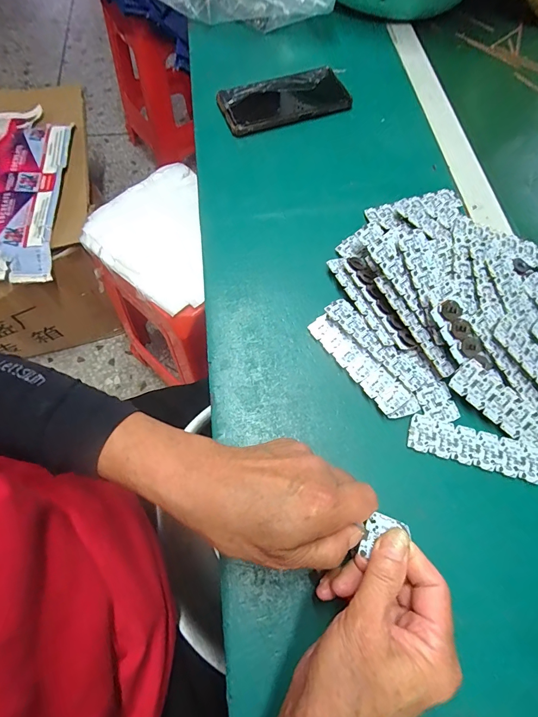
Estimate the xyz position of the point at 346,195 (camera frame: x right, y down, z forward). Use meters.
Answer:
(0.090, -0.189, 0.412)

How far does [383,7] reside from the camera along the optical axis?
0.523 meters

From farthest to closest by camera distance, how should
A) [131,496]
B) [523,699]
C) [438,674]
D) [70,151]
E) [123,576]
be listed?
[70,151] > [131,496] > [123,576] > [523,699] > [438,674]

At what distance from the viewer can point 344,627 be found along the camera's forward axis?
188mm

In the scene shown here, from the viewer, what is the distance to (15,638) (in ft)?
0.618

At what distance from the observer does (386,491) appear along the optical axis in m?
0.285

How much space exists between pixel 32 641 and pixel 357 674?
17.9 centimetres

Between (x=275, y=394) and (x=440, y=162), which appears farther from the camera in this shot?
(x=440, y=162)

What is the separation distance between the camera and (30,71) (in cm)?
183.8

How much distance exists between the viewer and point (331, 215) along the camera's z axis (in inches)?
15.76

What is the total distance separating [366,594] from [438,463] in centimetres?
13.4

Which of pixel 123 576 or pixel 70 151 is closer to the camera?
pixel 123 576

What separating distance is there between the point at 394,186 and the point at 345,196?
0.063 meters

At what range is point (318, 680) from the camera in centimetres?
18.1

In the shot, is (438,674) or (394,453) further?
(394,453)

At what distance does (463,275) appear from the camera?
1.069 feet

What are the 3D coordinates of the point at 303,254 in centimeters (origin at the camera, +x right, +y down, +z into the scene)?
(3.7, -11.0, 37.7)

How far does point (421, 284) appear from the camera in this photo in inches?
12.57

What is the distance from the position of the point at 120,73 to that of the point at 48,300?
1.049 m

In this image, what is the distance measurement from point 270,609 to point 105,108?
7.372 feet

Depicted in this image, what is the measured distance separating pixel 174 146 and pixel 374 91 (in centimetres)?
122.9

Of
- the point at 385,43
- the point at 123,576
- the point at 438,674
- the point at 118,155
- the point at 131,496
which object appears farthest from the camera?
the point at 118,155

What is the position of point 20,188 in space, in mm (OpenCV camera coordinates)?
(-611, -419, 876)
